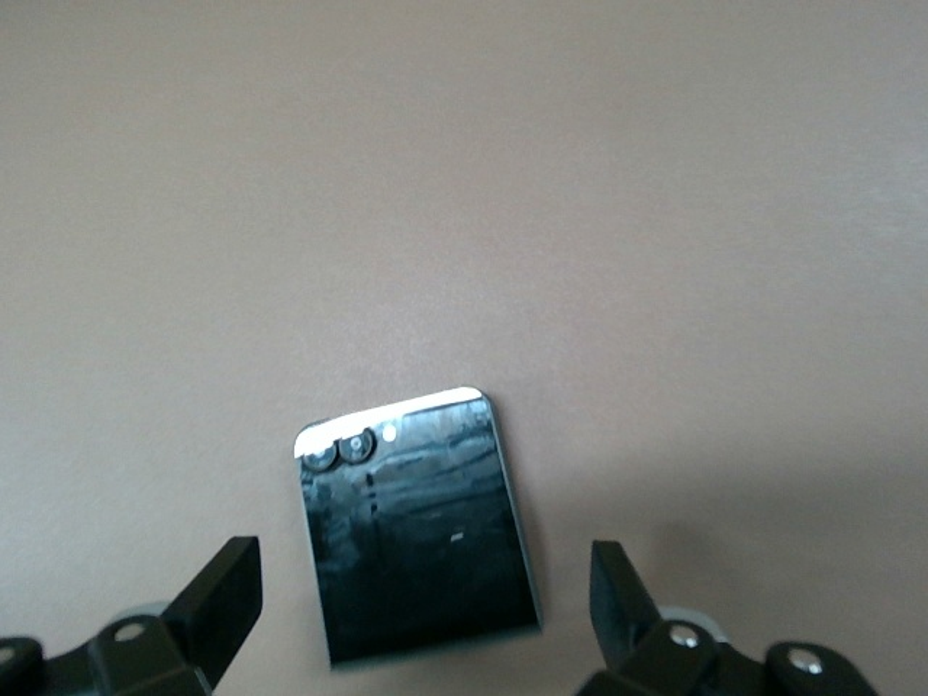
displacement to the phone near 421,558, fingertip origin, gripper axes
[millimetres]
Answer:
left: 5 millimetres / down: 16 millimetres / forward: 28 millimetres
